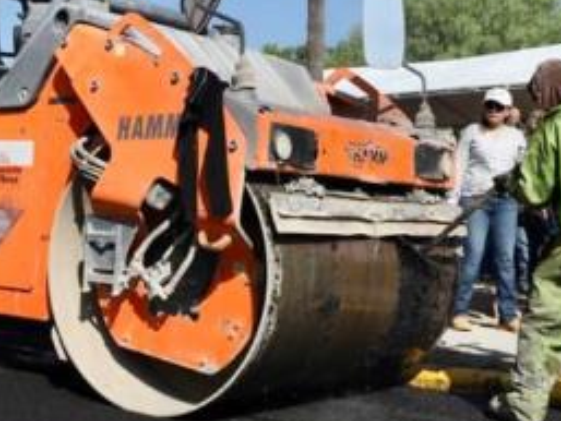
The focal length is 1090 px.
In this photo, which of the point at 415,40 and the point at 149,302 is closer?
the point at 149,302

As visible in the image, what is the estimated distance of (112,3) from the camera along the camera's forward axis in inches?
174

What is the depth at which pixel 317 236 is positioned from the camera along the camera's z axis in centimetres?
360

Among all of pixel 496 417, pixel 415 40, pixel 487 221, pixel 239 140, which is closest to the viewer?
pixel 239 140

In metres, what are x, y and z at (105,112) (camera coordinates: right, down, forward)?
(-0.61, -0.35, 3.81)

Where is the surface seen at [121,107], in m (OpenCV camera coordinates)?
(-0.55, -0.36, 3.77)

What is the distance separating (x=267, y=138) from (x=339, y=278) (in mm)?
533

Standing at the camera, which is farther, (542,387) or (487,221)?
(487,221)

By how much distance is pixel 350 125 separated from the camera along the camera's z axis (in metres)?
3.94

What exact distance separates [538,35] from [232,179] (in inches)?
1193

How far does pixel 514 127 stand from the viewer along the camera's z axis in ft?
22.9

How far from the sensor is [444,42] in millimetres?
33682

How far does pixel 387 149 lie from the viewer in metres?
4.09

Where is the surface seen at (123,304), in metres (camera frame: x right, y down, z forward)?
(-0.55, 0.33, 3.84)

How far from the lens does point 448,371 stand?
4874 mm

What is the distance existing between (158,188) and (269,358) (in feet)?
2.18

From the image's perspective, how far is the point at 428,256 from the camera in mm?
4134

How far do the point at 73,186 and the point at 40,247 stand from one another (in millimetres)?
278

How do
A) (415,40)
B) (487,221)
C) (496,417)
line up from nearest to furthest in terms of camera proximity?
(496,417) < (487,221) < (415,40)

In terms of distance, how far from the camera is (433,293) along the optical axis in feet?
13.8

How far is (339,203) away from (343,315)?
379 millimetres

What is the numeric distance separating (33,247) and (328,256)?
1165 millimetres

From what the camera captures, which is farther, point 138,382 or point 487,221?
point 487,221
